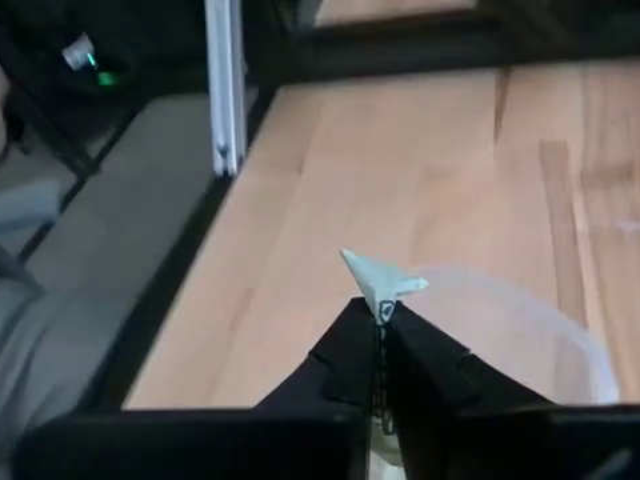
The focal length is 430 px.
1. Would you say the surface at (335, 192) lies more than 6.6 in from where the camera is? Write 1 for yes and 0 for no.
1
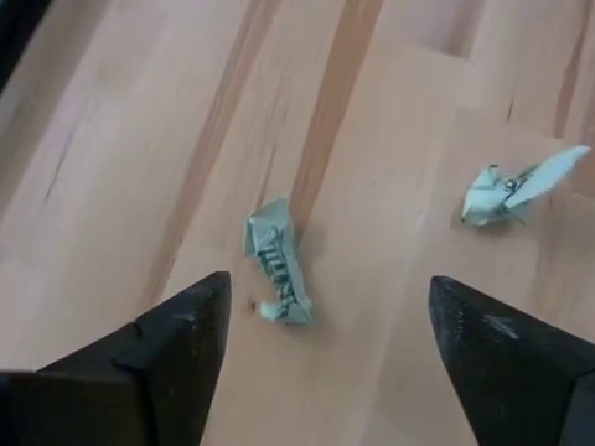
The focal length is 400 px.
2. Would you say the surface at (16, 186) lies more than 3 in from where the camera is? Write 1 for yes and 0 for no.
1
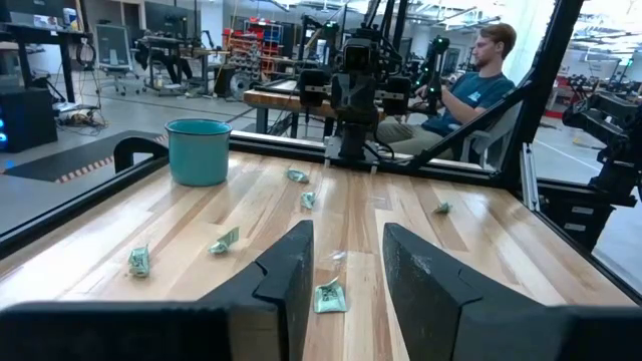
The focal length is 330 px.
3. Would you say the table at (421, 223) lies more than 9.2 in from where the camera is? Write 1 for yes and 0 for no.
1
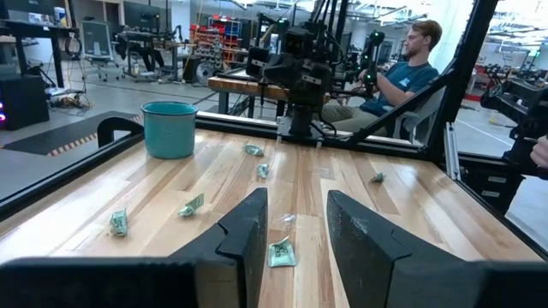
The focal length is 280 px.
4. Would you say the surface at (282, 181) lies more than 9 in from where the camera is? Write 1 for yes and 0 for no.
1
